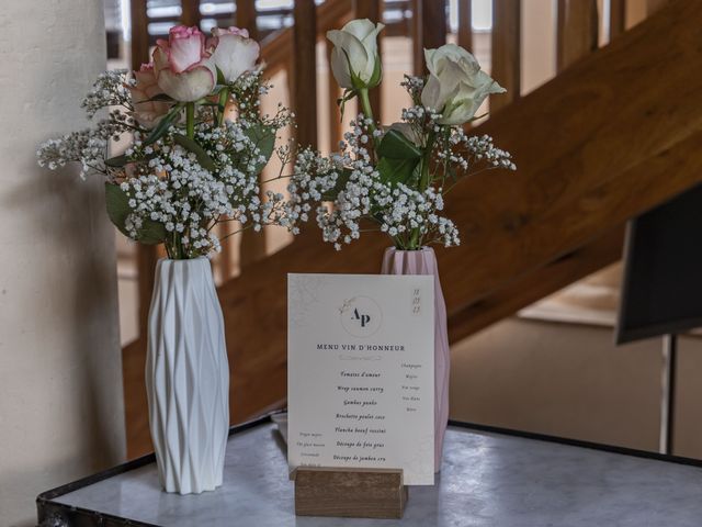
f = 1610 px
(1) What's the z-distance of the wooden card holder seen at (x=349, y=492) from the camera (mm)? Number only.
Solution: 1447
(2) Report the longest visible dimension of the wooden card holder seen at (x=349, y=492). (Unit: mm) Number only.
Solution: 100
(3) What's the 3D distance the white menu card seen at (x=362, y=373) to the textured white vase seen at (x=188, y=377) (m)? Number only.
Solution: 0.163
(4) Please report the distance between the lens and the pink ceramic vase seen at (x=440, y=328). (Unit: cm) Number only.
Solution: 154.1
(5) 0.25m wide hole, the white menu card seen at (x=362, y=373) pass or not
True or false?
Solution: True
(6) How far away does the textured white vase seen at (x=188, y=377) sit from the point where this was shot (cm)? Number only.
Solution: 149.3
